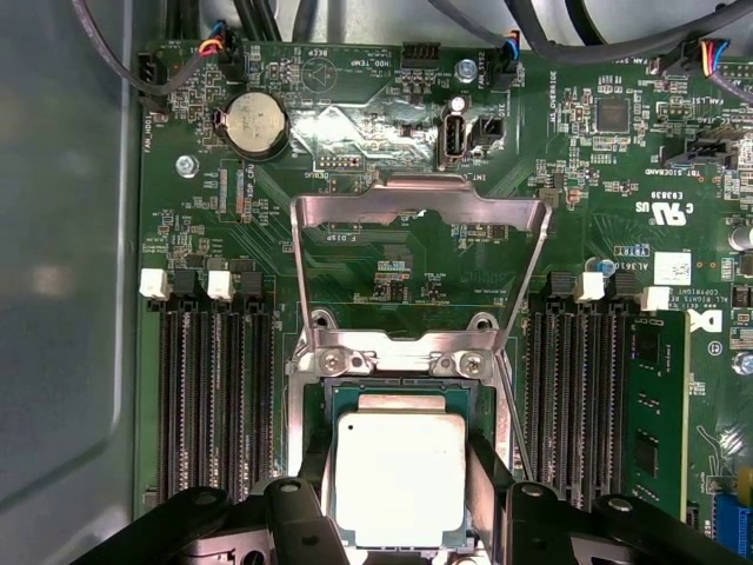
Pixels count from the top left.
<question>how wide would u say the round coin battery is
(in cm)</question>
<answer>Approximately 2.2 cm</answer>
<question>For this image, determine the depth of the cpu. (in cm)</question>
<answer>Approximately 15.4 cm</answer>
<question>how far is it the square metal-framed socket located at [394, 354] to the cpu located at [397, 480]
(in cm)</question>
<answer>Approximately 4.2 cm</answer>
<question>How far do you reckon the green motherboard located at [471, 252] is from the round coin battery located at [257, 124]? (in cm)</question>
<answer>Approximately 8.5 cm</answer>
